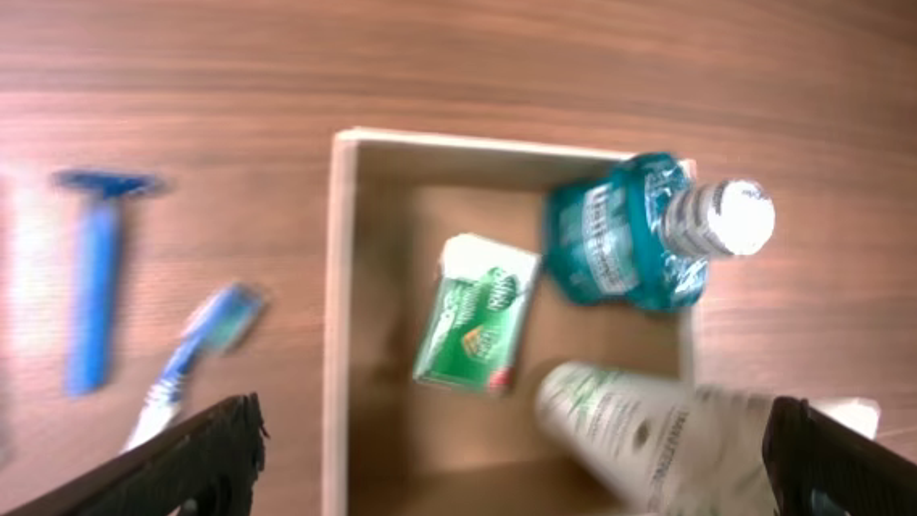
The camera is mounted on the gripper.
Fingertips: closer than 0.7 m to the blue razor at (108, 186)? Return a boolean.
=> True
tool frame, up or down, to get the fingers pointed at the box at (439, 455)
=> Down
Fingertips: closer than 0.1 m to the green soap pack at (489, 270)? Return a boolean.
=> False
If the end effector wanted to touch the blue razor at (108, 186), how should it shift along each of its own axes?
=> Left 0.221 m, then down 0.027 m, then forward 0.192 m
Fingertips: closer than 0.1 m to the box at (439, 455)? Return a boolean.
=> False
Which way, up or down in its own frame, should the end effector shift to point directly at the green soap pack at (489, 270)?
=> Down
